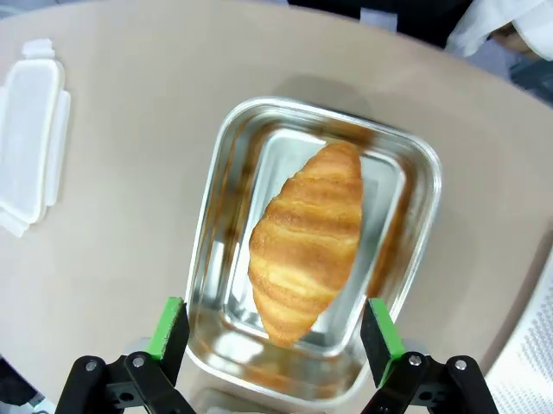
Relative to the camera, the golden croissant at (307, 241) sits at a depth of 16 cm.
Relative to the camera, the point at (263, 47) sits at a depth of 20 cm.
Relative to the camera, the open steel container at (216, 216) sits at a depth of 18 cm.
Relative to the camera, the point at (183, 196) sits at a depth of 23 cm.
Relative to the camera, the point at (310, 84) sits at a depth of 20 cm.
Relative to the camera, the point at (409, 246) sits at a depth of 16 cm.
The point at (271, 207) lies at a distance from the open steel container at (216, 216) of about 3 cm.
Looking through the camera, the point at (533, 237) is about 18 cm away.
